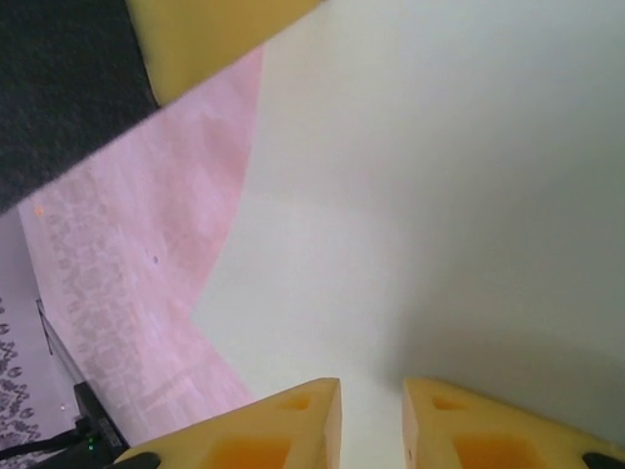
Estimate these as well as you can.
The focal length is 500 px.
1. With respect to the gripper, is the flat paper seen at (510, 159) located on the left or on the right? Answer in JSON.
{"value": "right"}
